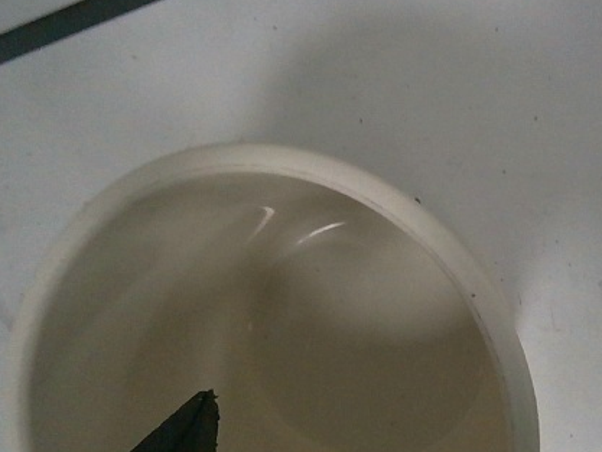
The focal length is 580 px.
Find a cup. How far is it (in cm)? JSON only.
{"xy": [267, 276], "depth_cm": 17.8}
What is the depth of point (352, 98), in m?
0.17
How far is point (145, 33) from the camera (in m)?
0.19
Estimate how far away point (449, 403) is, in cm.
17.0
